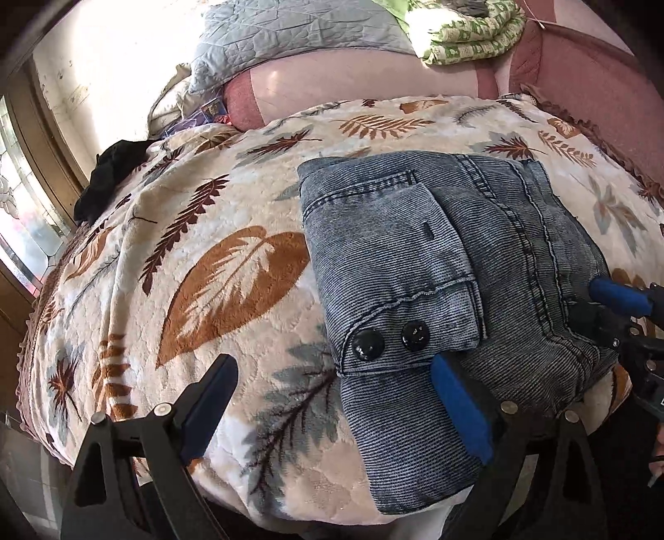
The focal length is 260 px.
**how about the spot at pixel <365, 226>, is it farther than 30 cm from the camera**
no

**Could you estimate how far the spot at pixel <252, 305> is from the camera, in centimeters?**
Looks like 17.5 cm.

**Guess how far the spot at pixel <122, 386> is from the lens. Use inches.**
5.8 in, roughly.

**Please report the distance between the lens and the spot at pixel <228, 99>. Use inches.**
Approximately 20.4 in.

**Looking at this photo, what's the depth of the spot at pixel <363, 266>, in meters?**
Roughly 0.120 m from the viewpoint.

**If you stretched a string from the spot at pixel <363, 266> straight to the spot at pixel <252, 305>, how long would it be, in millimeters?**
It comes to 93 mm.

